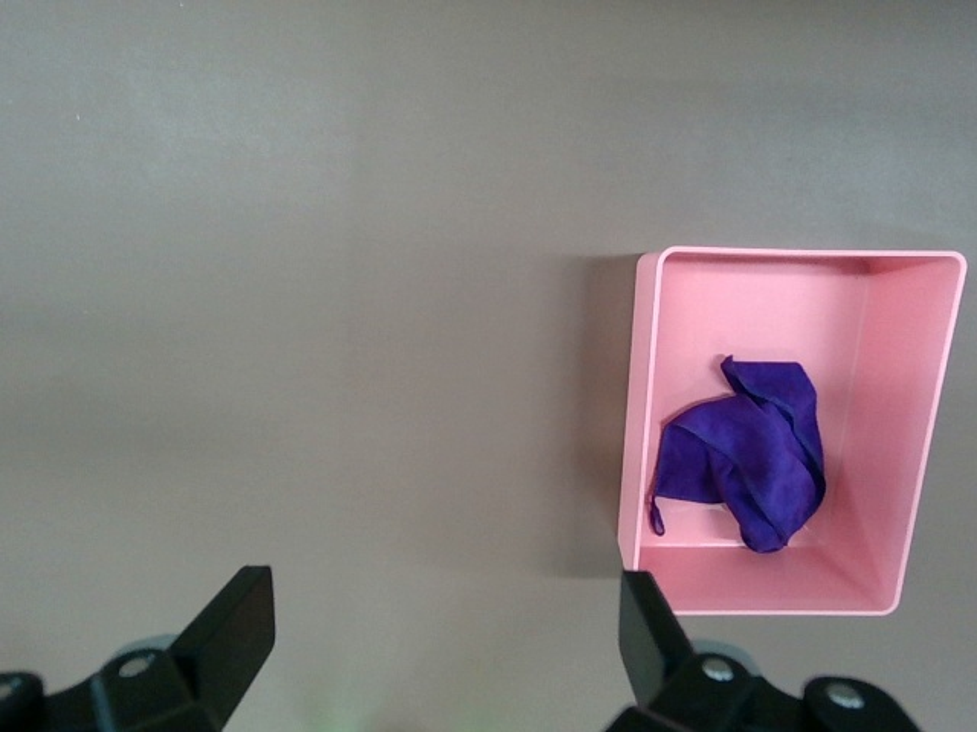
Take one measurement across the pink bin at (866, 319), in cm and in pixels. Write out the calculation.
Real size ≈ 33.7 cm
Edge pixels: (776, 614), (802, 252)
Apparent size = √((802 - 776)² + (614 - 252)²) = 363 px
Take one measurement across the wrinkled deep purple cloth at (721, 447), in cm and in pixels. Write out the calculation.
Real size ≈ 16.0 cm
Edge pixels: (663, 438), (823, 465)
Apparent size = √((823 - 663)² + (465 - 438)²) = 162 px
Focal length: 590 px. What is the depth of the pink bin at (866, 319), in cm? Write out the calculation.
Depth = focal length × real size / apparent size = 590 × 33.7 / 363 = 54.8 cm
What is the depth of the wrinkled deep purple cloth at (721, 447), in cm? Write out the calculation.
Depth = focal length × real size / apparent size = 590 × 16.0 / 162 = 58.3 cm
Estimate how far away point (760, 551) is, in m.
0.588
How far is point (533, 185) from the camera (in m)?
0.539
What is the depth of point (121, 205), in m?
0.537
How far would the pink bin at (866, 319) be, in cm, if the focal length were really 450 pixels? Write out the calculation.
Depth = focal length × real size / apparent size = 450 × 33.7 / 363 = 41.8 cm
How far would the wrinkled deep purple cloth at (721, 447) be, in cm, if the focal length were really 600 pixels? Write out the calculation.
Depth = focal length × real size / apparent size = 600 × 16.0 / 162 = 59.3 cm
